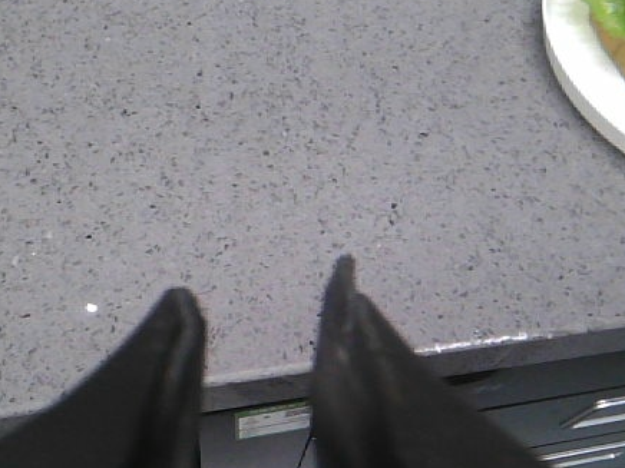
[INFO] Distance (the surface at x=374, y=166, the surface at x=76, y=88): 0.14 meters
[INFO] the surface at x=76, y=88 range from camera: 0.32 meters
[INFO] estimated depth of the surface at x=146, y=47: 0.33 meters
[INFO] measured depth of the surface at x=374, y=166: 0.31 meters
